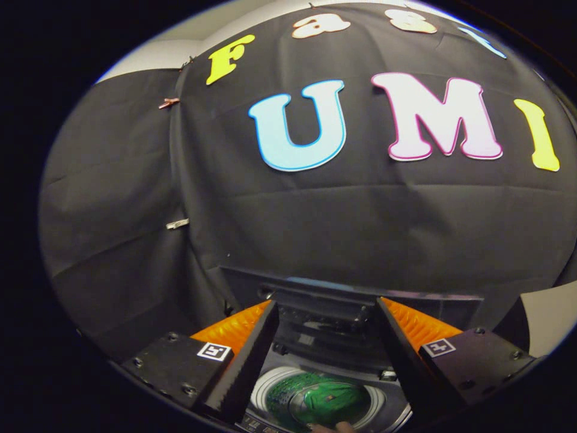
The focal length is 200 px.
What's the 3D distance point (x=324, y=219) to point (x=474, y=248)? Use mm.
470 mm
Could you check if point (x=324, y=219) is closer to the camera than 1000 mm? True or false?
true
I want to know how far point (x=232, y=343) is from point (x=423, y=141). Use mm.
562 mm
